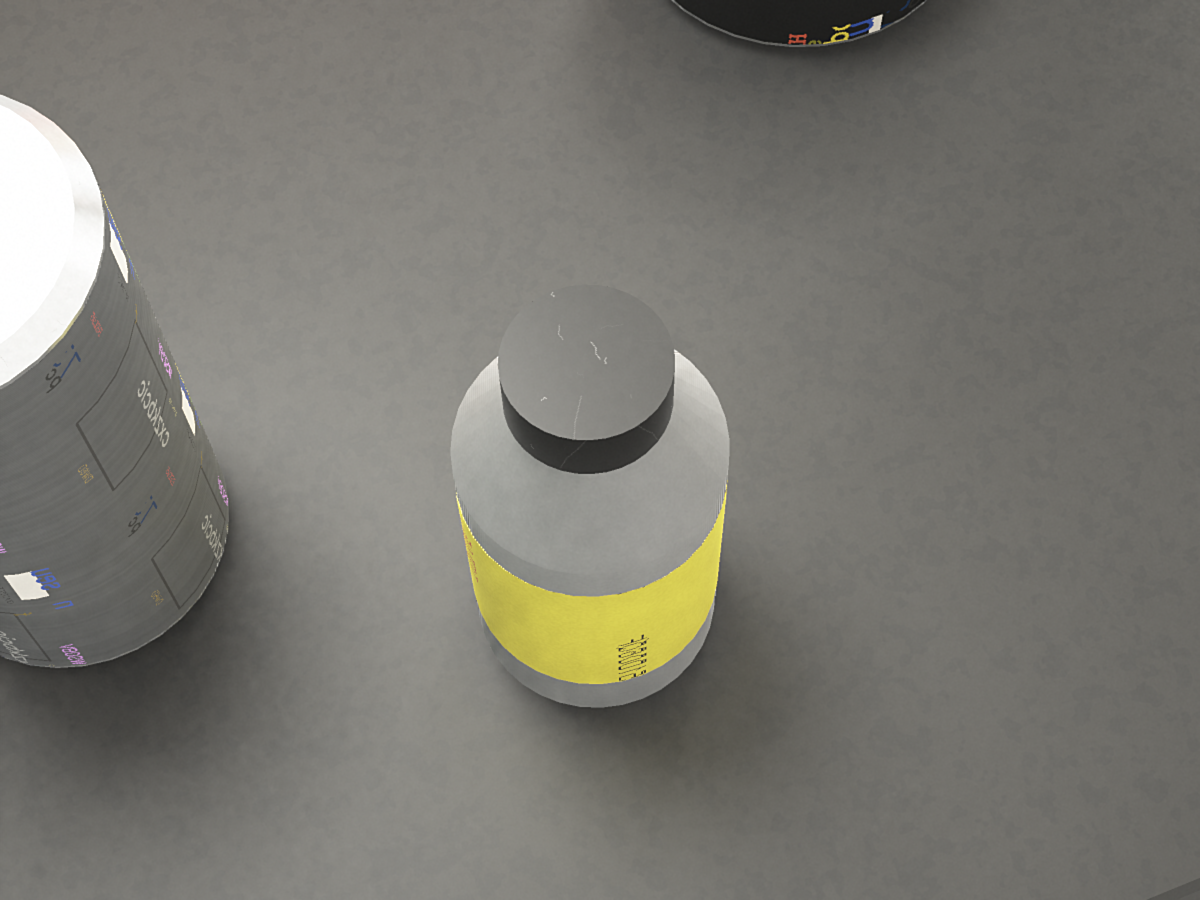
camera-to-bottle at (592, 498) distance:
33.9 cm
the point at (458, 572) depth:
42.7 cm
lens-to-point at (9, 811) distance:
40.4 cm
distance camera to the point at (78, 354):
32.6 cm
